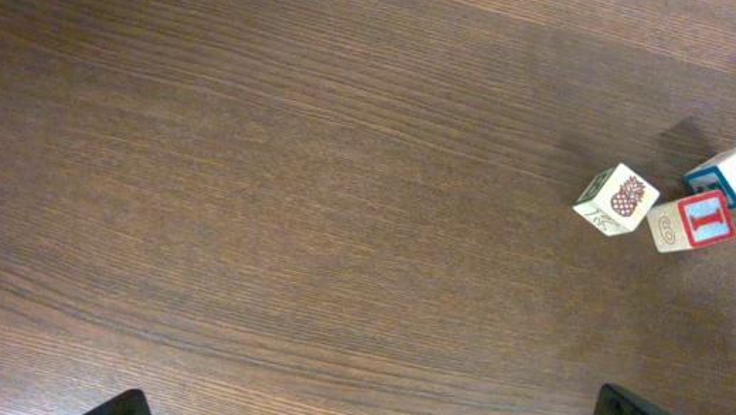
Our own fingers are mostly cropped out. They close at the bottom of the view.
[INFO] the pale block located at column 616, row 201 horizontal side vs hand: right
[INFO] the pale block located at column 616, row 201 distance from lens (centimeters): 27
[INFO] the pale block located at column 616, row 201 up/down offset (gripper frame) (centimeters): down: 2
